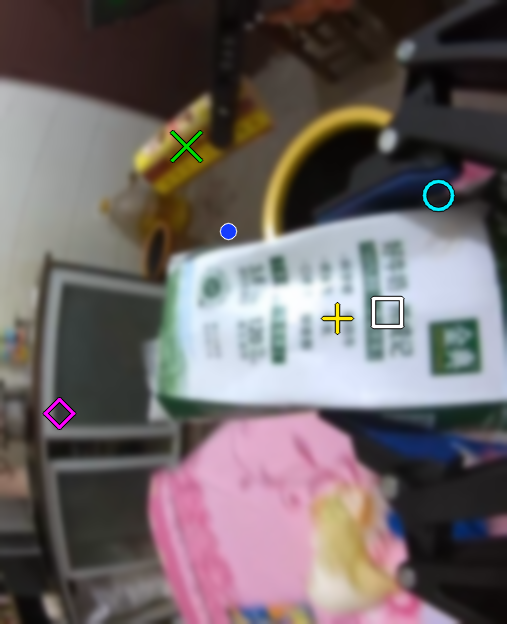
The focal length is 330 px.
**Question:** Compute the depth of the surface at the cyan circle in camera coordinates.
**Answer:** ~7.6 centimeters.

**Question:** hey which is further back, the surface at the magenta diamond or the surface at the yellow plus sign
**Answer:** The surface at the magenta diamond.

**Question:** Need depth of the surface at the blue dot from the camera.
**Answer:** ~145.9 centimeters.

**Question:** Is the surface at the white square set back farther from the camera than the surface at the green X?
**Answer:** No.

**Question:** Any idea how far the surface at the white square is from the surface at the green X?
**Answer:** ~22.4 centimeters.

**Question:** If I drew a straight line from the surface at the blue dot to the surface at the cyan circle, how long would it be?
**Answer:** ~143.1 centimeters.

